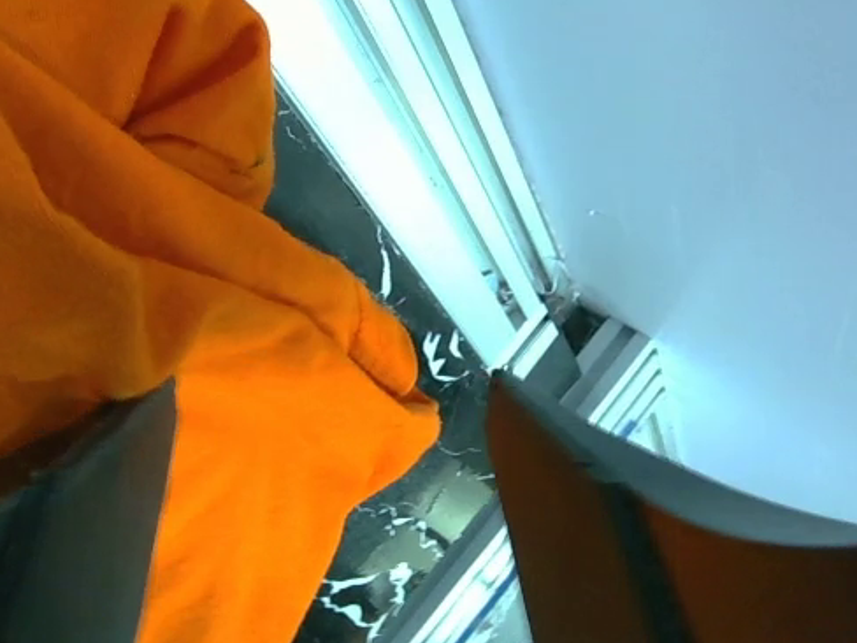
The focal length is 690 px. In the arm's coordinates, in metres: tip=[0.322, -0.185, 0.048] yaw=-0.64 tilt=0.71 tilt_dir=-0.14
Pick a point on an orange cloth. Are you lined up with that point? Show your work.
Orange cloth: at (20, 136)
Spot straight below the gripper: (307, 375)
Offset right in the image ≈ -0.044 m
Offset up in the image ≈ 0.061 m
Image right, in the arm's axes = (cos(yaw), sin(yaw)) = (cos(-0.64), sin(-0.64)) = (0.802, -0.597)
Image up, in the arm's axes = (-sin(yaw), cos(yaw)) = (0.597, 0.802)
Move = offset right · image right + offset up · image up = -0.044 · (0.802, -0.597) + 0.061 · (0.597, 0.802) = (0.001, 0.075) m
Goal = tip + move = (0.322, -0.185) + (0.001, 0.075) = (0.323, -0.110) m
Length of the move = √(0.001² + 0.075²) = 0.075 m
Lined up (within 0.02 m)? 0.075 ≥ 0.02, so no
